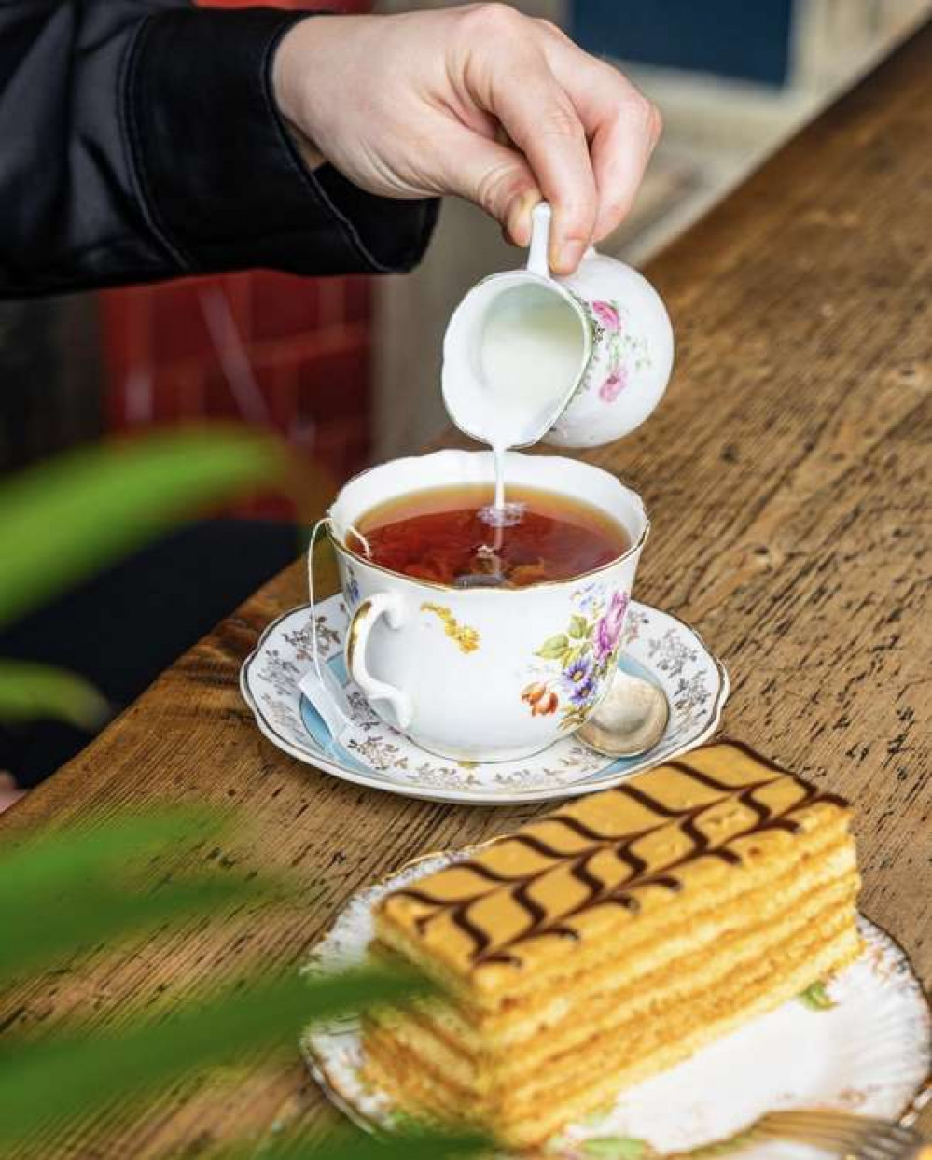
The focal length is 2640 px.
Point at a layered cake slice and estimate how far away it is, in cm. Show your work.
Location: (611, 941)
Edge pixels: (368, 1069), (847, 816)
Size in pixels = √((847 - 368)² + (1069 - 816)²) = 542 px
Real size ≈ 12.7 cm
Distance from the camera = focal length · real size / size in pixels = 2640 · 12.7 / 542 = 61.9 cm
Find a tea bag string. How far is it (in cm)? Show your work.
Location: (311, 580)
Edge pixels: (321, 687), (333, 517)
Size in pixels = √((333 - 321)² + (687 - 517)²) = 170 px
Real size ≈ 5.0 cm
Distance from the camera = focal length · real size / size in pixels = 2640 · 5.0 / 170 = 77.6 cm
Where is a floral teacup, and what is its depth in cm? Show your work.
Location: (483, 633)
Edge pixels: (358, 683), (648, 530)
Size in pixels = √((648 - 358)² + (683 - 530)²) = 328 px
Real size ≈ 9.4 cm
Distance from the camera = focal length · real size / size in pixels = 2640 · 9.4 / 328 = 75.7 cm
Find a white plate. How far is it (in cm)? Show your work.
Location: (466, 779)
Edge pixels: (254, 714), (720, 717)
Size in pixels = √((720 - 254)² + (717 - 714)²) = 466 px
Real size ≈ 13.7 cm
Distance from the camera = focal length · real size / size in pixels = 2640 · 13.7 / 466 = 77.6 cm
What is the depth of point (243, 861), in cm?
73.1
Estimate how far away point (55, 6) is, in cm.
102.7
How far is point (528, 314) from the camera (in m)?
0.82
